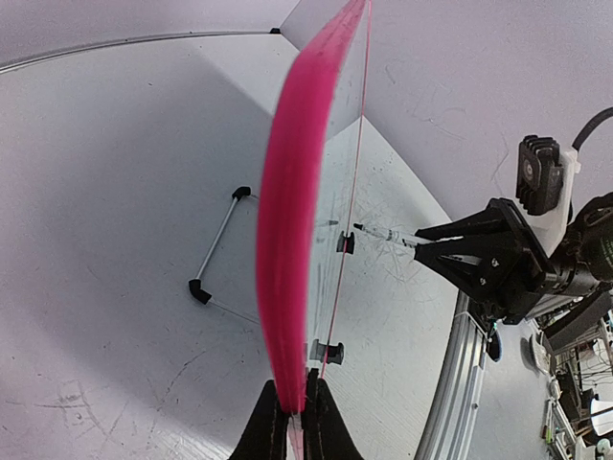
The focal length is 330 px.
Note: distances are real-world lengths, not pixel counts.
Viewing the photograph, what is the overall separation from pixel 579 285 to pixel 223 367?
34.3 centimetres

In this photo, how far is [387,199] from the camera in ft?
1.965

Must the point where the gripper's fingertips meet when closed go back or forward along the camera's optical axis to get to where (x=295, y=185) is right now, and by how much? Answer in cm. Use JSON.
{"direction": "back", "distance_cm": 5.1}

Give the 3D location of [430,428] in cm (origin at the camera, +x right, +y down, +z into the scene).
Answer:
(18.3, 28.2, 36.4)

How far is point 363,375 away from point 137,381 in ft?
0.834

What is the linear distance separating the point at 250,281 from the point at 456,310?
427 mm

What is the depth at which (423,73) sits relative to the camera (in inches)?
25.93

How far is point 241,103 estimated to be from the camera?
0.490 metres

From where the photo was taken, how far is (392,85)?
0.707 m

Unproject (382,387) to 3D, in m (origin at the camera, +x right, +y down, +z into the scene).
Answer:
(0.105, 0.204, 0.363)

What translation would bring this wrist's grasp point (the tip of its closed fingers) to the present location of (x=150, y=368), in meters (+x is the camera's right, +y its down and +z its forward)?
(-0.122, 0.067, 0.140)

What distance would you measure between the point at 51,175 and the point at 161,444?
0.866 feet

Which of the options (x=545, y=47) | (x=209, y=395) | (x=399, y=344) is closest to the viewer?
(x=209, y=395)

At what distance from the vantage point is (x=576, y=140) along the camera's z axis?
17.0 centimetres

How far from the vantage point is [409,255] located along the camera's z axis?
54.5 centimetres

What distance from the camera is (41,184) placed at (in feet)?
0.800

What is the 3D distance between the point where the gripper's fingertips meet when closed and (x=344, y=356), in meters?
0.286

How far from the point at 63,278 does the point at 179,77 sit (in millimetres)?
341

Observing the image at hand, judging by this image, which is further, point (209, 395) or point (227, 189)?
point (227, 189)

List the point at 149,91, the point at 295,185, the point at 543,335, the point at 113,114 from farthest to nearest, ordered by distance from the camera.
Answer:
the point at 543,335, the point at 149,91, the point at 113,114, the point at 295,185

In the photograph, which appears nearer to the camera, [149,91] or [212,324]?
[212,324]

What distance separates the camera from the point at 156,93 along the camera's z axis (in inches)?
15.42

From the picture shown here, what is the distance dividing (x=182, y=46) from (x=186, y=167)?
0.903 feet

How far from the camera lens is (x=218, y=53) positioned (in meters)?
0.530

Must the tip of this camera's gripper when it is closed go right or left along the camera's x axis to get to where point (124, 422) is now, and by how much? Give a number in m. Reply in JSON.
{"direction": "left", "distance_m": 0.135}

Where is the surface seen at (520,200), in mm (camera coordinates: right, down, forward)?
(170, -18, 209)

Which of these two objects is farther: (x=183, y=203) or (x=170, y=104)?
(x=170, y=104)
